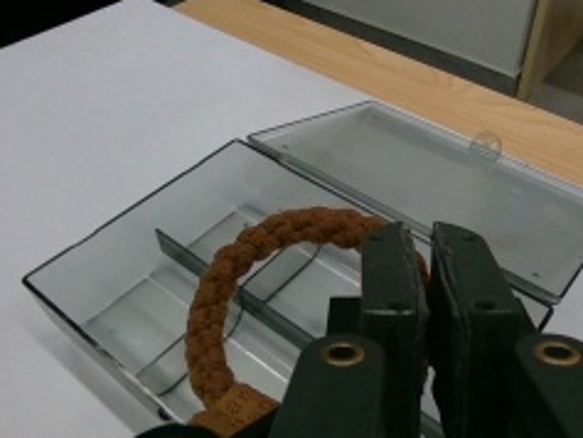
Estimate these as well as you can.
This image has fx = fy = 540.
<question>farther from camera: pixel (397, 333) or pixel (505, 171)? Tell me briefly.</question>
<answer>Pixel (505, 171), it's more distant.</answer>
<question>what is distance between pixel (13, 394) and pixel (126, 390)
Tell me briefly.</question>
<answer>They're about 4.8 cm apart.</answer>
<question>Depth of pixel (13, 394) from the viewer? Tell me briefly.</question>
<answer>The camera is 24.8 cm from pixel (13, 394).</answer>
